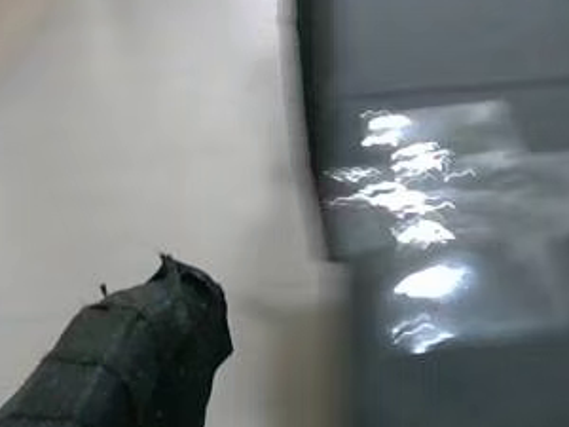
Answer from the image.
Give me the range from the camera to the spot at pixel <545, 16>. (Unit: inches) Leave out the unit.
16.0
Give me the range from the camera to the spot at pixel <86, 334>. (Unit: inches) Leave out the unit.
3.4
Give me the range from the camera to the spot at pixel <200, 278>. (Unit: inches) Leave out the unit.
4.1
